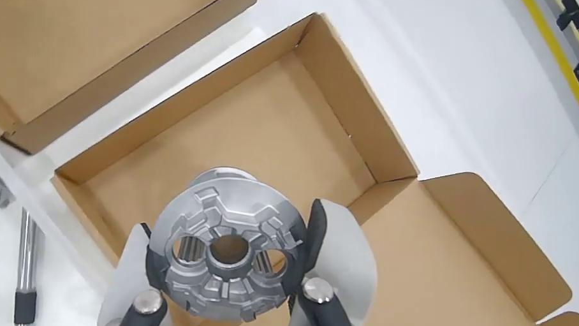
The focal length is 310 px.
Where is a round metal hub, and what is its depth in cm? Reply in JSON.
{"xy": [225, 231], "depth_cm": 10.7}
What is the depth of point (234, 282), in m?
0.114
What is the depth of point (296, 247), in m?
0.110
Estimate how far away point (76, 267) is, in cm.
31.8
